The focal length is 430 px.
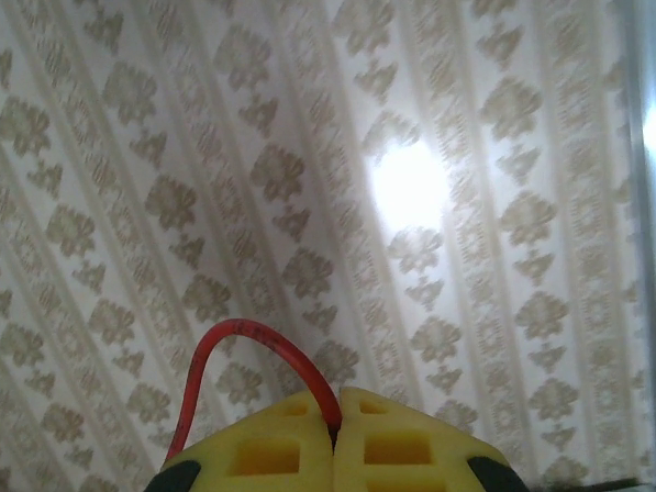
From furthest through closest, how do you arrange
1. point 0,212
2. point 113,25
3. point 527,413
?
point 527,413, point 0,212, point 113,25

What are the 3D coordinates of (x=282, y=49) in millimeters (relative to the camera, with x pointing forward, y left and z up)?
(486, 51, 223)

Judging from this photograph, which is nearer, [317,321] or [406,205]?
[406,205]

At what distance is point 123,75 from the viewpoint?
1.635 ft

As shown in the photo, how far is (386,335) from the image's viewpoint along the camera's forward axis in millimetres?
579

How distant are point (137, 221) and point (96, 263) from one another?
0.085 m

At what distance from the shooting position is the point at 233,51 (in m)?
0.488

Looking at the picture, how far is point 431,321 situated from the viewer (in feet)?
1.874

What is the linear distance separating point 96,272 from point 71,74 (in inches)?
9.74

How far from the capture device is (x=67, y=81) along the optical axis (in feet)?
1.647

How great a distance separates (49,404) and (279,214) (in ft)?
1.487

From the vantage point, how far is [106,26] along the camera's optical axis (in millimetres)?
486

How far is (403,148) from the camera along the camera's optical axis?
51.1 cm

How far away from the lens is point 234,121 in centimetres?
50.9

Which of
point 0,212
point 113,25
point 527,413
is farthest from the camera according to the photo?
point 527,413

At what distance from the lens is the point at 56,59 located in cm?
49.6

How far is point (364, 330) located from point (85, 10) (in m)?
0.509

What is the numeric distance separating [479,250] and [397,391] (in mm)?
228

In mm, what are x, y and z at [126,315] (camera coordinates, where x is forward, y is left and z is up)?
(582, 275, -95)

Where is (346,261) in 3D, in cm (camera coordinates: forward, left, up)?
(55.2, -2.4, -2.1)

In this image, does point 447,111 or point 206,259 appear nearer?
point 447,111

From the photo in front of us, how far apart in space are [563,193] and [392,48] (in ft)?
0.880

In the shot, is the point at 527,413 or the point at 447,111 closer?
the point at 447,111
